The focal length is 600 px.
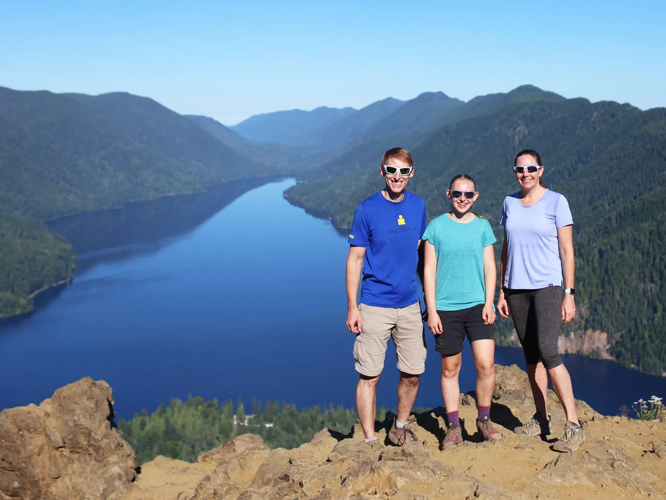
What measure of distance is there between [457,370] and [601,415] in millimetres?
4330

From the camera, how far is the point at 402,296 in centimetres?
873

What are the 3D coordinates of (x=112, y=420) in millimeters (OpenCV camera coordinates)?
(-6150, 4755, 16842)

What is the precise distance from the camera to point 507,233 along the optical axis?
8.72 meters

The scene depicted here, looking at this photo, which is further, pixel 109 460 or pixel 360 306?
pixel 109 460

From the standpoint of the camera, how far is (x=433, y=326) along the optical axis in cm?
876

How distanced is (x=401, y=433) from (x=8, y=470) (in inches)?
362

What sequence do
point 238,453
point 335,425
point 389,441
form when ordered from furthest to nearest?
point 335,425 → point 238,453 → point 389,441

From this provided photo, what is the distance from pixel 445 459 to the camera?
8.93 m

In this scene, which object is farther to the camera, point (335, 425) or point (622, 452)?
point (335, 425)

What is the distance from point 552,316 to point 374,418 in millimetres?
3042

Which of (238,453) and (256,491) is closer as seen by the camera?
(256,491)

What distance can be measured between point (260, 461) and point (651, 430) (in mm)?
6845

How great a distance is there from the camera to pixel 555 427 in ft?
33.1

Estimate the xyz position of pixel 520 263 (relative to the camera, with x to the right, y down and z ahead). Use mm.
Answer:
(2735, 194, 8806)

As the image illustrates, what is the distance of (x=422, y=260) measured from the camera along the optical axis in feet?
29.7

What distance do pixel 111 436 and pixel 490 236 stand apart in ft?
36.7

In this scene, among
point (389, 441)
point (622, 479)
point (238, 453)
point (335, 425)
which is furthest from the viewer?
point (335, 425)

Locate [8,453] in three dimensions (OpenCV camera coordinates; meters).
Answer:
(-7.23, 4.53, 13.45)

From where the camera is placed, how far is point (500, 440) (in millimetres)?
9423

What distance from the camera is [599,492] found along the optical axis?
7548mm

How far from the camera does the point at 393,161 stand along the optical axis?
8.53 meters

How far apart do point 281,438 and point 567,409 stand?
208 feet
